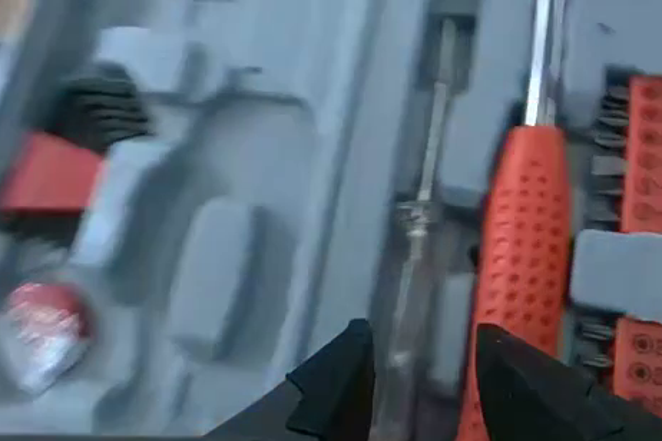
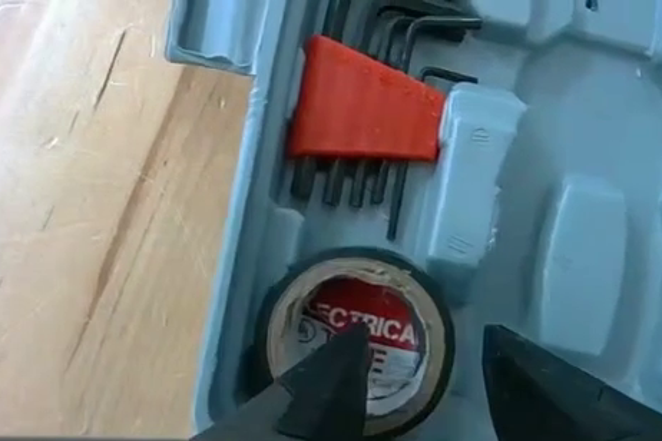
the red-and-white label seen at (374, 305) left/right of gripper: left
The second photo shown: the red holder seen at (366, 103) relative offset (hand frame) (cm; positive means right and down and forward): -1, -5, 2
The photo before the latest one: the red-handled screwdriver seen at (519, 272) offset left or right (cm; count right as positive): 3
